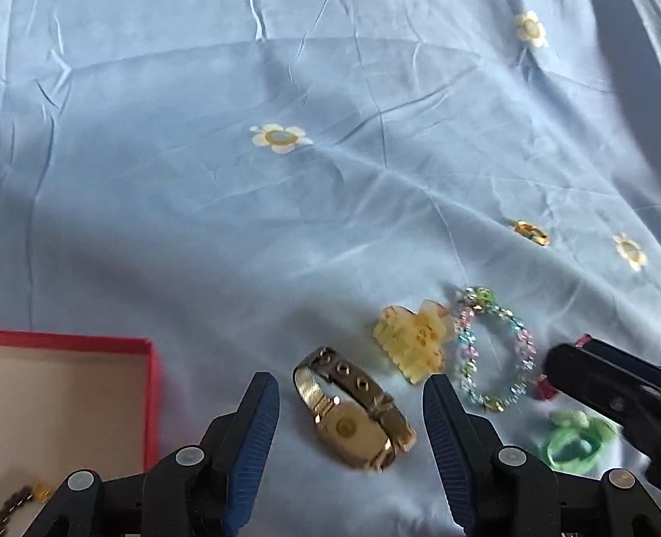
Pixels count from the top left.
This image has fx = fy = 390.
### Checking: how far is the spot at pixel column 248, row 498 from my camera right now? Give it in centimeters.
Close to 7.8cm.

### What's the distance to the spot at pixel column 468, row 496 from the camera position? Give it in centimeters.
Maybe 6.7cm.

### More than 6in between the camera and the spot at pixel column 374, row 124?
Yes.

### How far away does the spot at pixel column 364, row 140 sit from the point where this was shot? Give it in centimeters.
It's about 29.8cm away.

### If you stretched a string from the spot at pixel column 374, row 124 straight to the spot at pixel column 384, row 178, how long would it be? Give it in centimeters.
roughly 7.4cm

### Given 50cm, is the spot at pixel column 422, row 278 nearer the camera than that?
Yes.

